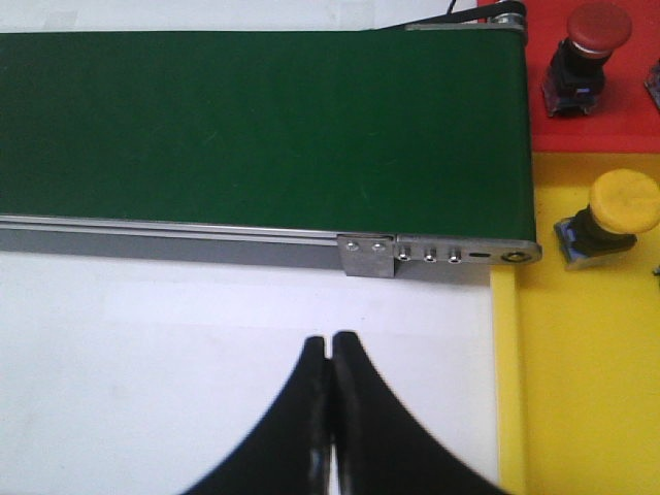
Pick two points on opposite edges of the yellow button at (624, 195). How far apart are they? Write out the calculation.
Actual size ≈ 3.7 cm
Endpoints: (624, 169), (624, 233)
Apparent size = 233 - 169 = 64 px
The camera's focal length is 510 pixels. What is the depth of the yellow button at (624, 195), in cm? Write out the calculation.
Distance = focal length · actual size / apparent size = 510 · 3.7 / 64 = 29.5 cm
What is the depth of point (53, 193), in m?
0.328
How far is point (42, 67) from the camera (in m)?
0.370
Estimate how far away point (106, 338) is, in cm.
36.4
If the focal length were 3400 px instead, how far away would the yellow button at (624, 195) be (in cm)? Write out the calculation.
Distance = focal length · actual size / apparent size = 3400 · 3.7 / 64 = 196.6 cm
